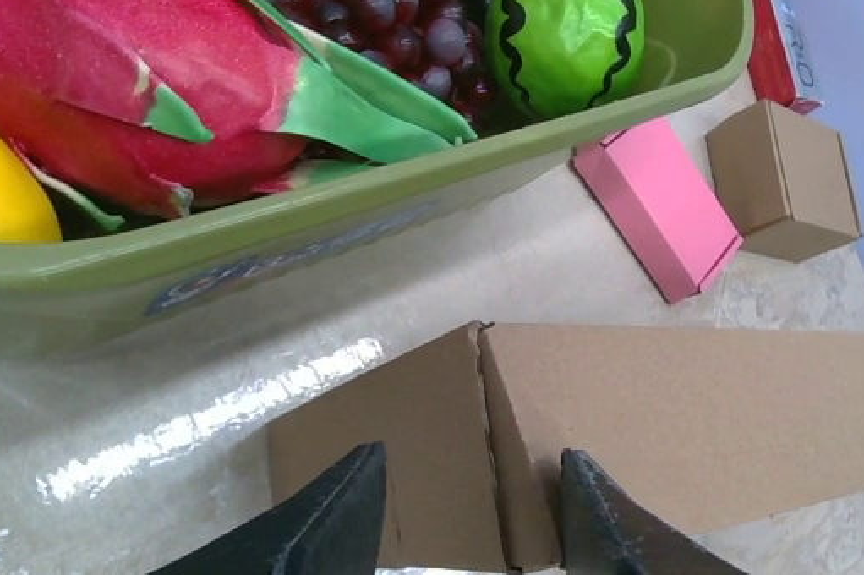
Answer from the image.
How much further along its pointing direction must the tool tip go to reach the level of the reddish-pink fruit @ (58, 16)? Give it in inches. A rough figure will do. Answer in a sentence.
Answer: Along where the gripper points, the separation between its tips and the reddish-pink fruit @ (58, 16) is 5 in.
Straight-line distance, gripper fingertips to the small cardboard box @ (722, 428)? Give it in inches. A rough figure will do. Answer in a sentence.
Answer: The Euclidean distance from the gripper fingertips to the small cardboard box @ (722, 428) is 4 in.
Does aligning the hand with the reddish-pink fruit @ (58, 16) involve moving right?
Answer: no
